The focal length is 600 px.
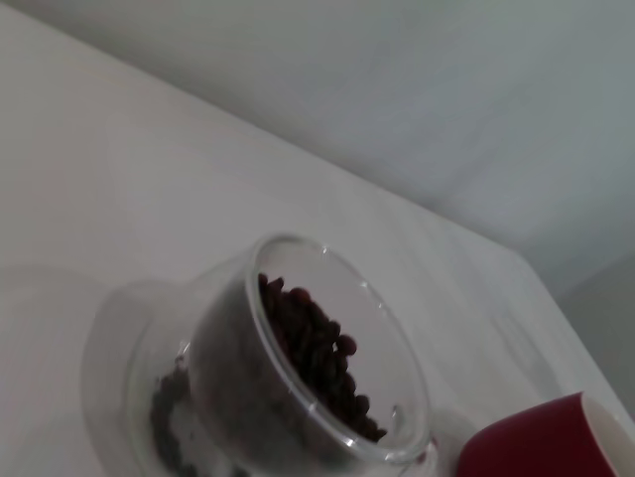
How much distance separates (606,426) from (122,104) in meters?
0.332

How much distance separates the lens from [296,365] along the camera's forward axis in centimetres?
22.5

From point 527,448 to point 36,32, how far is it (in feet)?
1.120

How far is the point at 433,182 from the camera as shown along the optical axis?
627 millimetres

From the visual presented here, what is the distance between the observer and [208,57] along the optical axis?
398mm

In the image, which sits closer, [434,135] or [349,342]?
[349,342]

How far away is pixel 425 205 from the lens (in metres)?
0.662

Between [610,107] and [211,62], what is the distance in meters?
0.441

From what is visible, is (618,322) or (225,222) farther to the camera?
(618,322)

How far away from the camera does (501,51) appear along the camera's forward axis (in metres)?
0.497

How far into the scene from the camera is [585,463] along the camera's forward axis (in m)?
0.304

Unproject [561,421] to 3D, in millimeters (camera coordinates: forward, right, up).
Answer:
(327, 134, -97)

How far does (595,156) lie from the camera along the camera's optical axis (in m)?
0.711

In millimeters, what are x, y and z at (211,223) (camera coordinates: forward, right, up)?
(329, -54, 10)

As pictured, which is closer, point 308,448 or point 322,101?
point 308,448

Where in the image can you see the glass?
(299, 389)

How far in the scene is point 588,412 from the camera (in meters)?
0.339

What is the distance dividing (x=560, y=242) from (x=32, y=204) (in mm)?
805
